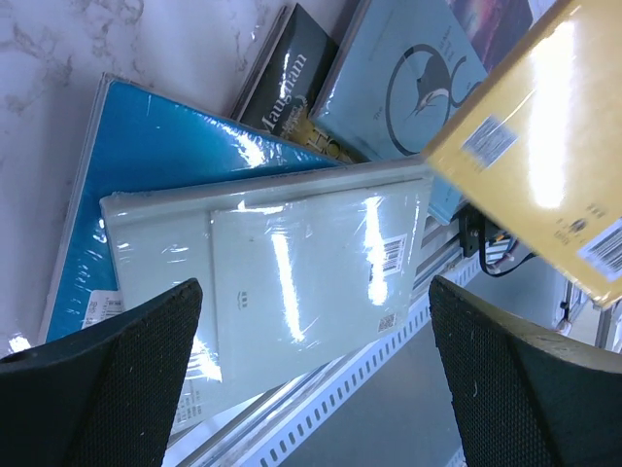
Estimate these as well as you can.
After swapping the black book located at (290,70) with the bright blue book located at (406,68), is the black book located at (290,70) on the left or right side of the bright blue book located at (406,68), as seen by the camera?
right
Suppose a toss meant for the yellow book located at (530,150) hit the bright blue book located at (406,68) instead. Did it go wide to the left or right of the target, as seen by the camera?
left
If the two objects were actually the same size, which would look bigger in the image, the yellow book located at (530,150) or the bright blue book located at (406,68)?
the yellow book
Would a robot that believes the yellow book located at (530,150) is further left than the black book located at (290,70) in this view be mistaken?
yes
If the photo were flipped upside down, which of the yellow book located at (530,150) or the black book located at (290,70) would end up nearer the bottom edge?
the black book
